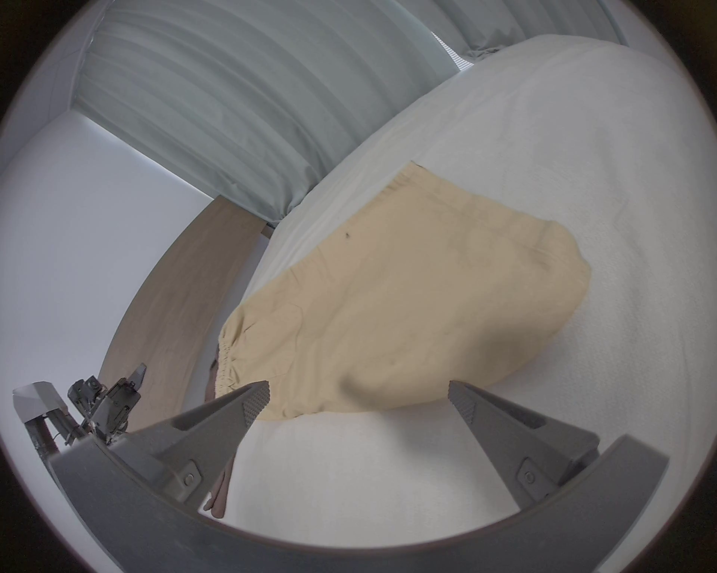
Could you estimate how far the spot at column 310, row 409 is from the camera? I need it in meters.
0.168 meters.
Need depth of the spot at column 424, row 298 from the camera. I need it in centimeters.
14.1 centimeters.
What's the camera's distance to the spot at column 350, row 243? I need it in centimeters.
27.0 centimeters.
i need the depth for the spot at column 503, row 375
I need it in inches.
3.3 inches.
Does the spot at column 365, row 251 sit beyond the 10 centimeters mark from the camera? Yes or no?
Yes.
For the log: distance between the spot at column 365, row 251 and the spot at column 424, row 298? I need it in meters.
0.138 meters.
